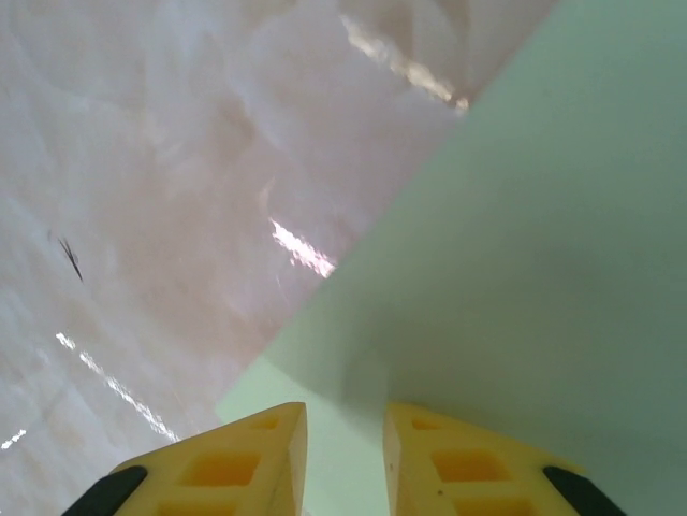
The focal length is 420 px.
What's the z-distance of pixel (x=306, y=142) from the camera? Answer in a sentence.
Pixel (x=306, y=142) is at a depth of 85 millimeters.
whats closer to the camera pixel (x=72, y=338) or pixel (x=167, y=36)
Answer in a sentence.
Comparing pixel (x=72, y=338) with pixel (x=167, y=36), the nearer to the camera is pixel (x=167, y=36).
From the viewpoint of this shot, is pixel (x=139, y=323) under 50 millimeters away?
No.
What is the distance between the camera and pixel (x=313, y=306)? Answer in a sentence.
Measured from the camera, pixel (x=313, y=306) is 95 millimeters away.
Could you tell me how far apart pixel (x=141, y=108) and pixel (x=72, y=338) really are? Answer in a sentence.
The real-world distance between pixel (x=141, y=108) and pixel (x=72, y=338) is approximately 82 millimeters.
